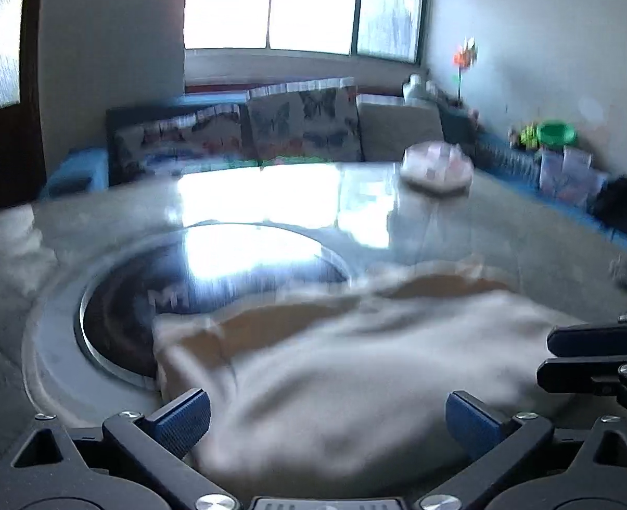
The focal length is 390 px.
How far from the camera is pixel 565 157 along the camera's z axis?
1.795 metres

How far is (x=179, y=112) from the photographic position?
5.700 feet

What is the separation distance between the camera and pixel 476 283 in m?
0.294

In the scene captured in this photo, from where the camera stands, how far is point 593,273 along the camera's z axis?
388 mm

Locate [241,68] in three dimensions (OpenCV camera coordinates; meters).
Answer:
(-0.502, -1.298, 2.427)

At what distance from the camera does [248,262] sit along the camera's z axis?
1.159ft

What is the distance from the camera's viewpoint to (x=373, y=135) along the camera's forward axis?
210.3cm

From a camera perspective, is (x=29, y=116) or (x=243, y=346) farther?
(x=29, y=116)

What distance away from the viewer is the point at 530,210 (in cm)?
58.4

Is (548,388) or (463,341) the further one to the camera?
(463,341)

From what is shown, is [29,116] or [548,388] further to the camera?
[29,116]

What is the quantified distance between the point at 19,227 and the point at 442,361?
21.12 inches

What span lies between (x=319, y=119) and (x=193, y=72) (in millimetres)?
1034

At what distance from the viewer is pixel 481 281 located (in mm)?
295

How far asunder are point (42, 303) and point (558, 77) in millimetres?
2711

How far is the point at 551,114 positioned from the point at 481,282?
7.973ft

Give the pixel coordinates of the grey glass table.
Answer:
(65, 235)

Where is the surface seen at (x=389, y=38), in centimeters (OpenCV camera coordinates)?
(62.3, -188.1, 290.8)

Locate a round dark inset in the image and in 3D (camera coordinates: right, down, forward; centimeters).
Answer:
[128, 309], at (-14.8, 4.0, 28.2)
